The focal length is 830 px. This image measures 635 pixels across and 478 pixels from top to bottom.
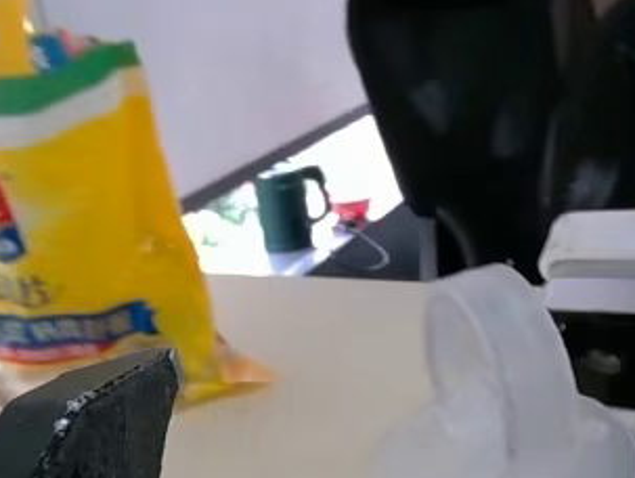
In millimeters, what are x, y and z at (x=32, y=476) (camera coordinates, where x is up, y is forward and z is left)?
(-19, 67, 23)

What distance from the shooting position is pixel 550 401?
0.12 meters

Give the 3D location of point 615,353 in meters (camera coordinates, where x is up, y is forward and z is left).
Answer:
(-0.026, 0.180, -0.067)

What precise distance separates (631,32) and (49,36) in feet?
2.27

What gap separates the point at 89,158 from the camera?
0.54 m

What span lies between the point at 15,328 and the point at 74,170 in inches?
4.88

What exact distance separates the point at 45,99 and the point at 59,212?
7.2 cm

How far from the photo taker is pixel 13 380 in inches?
24.03

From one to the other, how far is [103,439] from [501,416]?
2.28 inches

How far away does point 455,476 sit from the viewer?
0.12 metres

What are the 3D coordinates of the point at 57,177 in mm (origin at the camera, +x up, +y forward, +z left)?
(38, 541, 162)

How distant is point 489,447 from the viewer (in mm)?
114

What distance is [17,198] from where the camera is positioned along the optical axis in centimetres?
54.1

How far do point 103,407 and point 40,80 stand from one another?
0.48 metres

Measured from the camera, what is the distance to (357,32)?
116.0 centimetres

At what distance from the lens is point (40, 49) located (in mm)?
529

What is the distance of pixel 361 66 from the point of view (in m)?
1.17
